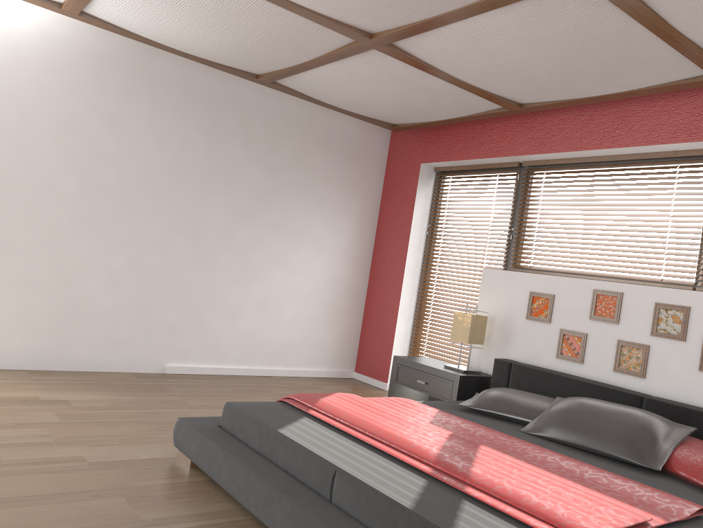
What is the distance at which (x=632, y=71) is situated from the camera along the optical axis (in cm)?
339

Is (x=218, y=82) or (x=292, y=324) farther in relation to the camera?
(x=292, y=324)

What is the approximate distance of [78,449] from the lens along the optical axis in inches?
111

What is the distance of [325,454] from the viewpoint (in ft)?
7.54

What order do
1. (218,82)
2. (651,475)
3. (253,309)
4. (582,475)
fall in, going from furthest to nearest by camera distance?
(253,309), (218,82), (651,475), (582,475)

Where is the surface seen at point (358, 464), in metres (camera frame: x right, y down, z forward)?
(0.03, 0.74, 2.24)

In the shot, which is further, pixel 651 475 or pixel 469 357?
pixel 469 357

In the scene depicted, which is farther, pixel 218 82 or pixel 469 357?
pixel 218 82

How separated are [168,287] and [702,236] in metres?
3.77

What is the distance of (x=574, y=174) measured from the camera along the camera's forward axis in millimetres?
4581

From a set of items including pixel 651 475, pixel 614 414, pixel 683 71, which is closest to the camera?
pixel 651 475

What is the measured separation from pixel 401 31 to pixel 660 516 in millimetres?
2614

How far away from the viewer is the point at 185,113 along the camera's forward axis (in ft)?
15.6

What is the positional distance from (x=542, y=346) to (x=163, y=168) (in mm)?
3092

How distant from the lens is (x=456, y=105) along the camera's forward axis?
4523 millimetres

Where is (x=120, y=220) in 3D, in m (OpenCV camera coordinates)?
(-1.72, -0.32, 4.52)

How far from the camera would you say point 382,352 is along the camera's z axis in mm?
5680

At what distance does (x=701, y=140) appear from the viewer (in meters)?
3.65

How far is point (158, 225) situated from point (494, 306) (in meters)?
2.64

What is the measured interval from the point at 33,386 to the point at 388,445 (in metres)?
2.52

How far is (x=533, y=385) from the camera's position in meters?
4.01

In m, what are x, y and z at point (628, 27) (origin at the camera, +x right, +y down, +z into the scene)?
(1.33, -1.13, 2.92)

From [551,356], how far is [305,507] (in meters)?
2.58
